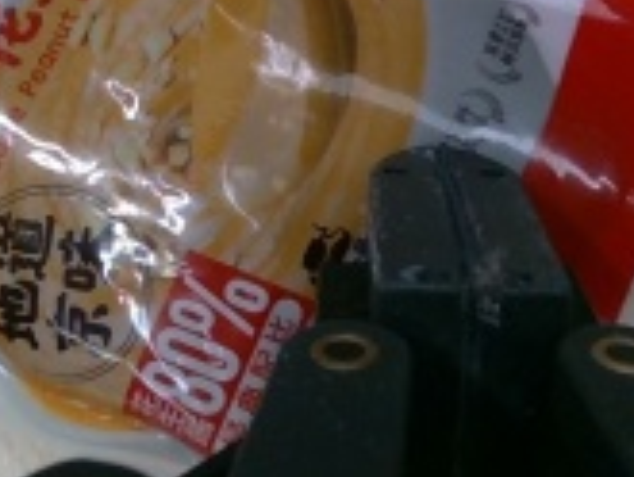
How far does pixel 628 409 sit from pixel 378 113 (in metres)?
0.043

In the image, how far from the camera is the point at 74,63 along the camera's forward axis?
0.367 feet

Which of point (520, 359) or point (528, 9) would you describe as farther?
point (528, 9)

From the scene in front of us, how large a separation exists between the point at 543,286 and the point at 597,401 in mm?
12

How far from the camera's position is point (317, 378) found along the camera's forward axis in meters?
0.067

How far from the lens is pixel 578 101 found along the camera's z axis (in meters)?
0.094

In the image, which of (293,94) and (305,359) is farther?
(293,94)

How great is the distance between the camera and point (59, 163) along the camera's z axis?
0.112m

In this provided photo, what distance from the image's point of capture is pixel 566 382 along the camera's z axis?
67 mm

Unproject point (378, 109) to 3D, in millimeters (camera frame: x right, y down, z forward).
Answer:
(7, -14, 92)

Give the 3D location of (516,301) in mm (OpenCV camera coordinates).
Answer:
(17, 5, 73)

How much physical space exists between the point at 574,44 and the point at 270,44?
0.035 meters

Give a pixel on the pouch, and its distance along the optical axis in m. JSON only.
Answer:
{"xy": [117, 78], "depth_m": 0.111}

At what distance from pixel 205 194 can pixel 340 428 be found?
4.4 cm

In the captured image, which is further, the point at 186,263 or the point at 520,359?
the point at 186,263

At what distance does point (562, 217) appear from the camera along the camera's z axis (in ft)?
0.307

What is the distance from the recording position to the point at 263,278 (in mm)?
91

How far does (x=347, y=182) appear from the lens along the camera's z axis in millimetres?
92
